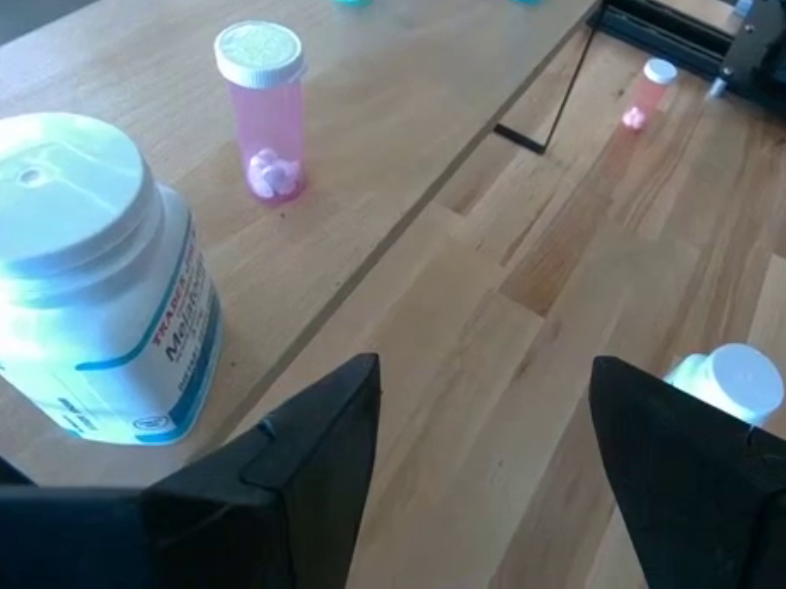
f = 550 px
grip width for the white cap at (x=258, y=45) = 0.026m
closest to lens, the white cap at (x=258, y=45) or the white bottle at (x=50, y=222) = the white bottle
